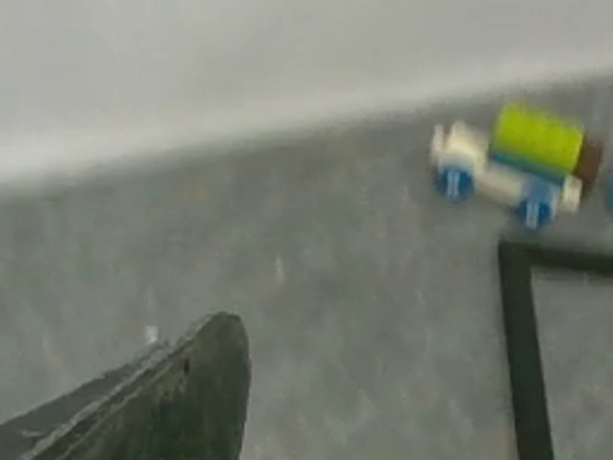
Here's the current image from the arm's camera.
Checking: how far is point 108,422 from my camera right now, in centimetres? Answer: around 11.0 centimetres
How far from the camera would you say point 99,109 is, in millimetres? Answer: around 755 millimetres
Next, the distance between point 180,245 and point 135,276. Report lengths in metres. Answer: around 0.039 metres
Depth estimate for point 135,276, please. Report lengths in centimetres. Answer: around 68.8 centimetres
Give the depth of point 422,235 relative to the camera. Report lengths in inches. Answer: around 29.6 inches
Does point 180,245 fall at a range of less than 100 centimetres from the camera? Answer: yes
